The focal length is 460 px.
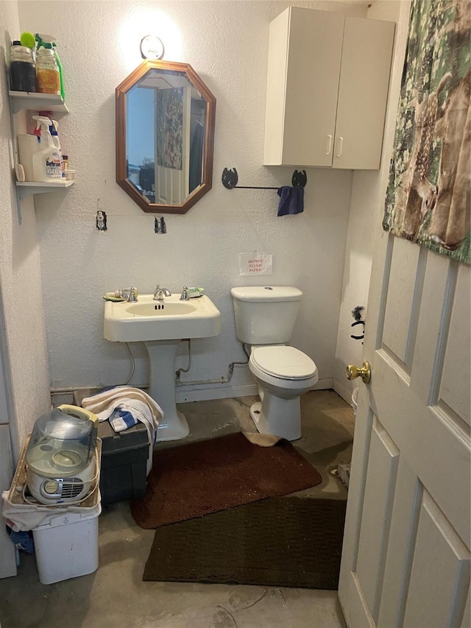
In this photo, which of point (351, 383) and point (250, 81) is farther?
point (351, 383)

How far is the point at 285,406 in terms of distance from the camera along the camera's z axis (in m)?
2.56

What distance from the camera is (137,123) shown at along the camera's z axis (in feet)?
7.80

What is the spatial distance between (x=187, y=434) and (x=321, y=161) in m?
1.67

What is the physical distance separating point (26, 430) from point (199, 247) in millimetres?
1356

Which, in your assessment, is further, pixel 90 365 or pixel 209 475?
pixel 90 365

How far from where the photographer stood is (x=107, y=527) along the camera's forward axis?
1.94 m

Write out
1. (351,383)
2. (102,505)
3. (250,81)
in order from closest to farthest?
(102,505)
(250,81)
(351,383)

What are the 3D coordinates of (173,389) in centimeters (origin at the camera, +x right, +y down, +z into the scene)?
(-35, 43, 260)

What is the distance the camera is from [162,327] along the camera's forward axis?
2254 mm

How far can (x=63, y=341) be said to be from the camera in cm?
262

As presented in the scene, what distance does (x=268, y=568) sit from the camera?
175 cm

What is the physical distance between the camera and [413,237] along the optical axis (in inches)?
41.1

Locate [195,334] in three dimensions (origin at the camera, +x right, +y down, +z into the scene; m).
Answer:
(-0.20, 0.10, 2.31)

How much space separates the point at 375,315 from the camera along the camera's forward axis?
1.27m

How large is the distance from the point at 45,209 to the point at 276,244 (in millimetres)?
1309

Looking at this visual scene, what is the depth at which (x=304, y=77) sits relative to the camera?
2.30 metres

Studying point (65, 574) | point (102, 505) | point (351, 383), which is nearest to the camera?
point (65, 574)

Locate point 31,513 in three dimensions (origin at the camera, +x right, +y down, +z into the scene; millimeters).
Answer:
(-686, 670, 1543)

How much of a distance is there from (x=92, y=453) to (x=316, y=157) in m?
1.80

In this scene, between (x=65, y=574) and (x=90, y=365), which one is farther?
(x=90, y=365)

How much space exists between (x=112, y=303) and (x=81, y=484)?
1087 mm

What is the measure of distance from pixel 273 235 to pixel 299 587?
1843 mm
